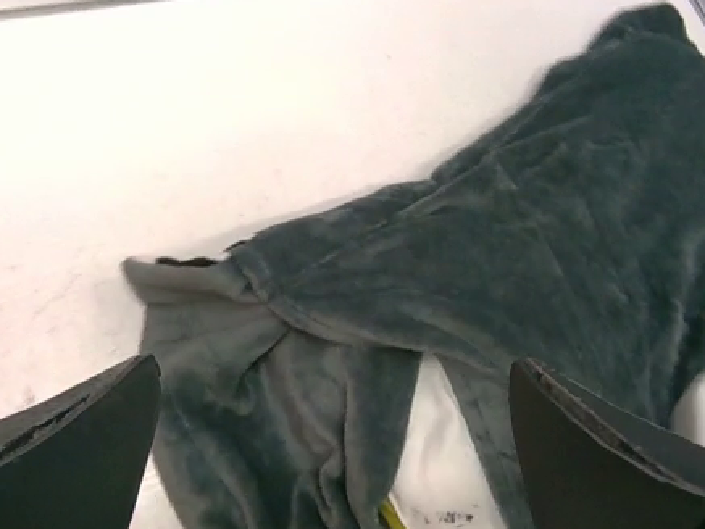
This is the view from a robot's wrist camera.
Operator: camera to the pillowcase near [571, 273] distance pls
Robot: Looks like 474 mm.
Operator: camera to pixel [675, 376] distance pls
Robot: Looks like 487 mm.
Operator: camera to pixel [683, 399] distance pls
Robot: Looks like 473 mm.
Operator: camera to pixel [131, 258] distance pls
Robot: Looks like 422 mm.
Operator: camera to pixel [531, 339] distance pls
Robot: Looks like 434 mm.
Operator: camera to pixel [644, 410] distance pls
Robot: Looks like 462 mm.
